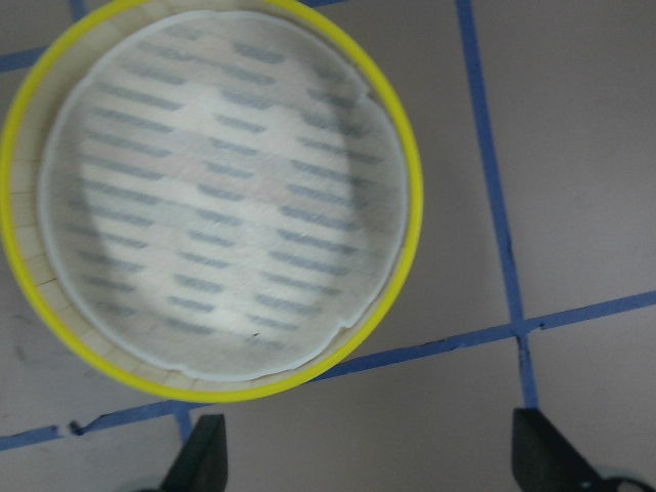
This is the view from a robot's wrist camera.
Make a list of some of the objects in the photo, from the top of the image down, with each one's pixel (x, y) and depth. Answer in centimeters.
1. round yellow-rimmed container: [35, 107]; 25.0 cm
2. white perforated plastic disc: [222, 196]; 29.2 cm

